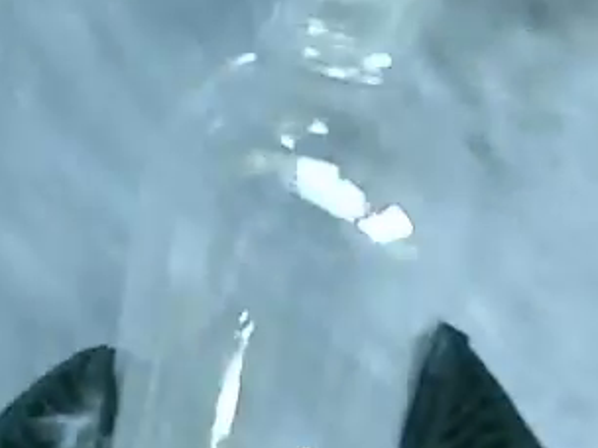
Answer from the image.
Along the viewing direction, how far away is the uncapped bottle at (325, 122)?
12.2 centimetres.
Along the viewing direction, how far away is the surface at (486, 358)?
13.9 centimetres.
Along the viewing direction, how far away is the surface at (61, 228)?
12.8 centimetres.
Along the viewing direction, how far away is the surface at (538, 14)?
11.5 centimetres.
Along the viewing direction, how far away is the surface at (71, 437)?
10.0 centimetres.
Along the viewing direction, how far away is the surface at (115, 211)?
12.7 centimetres.
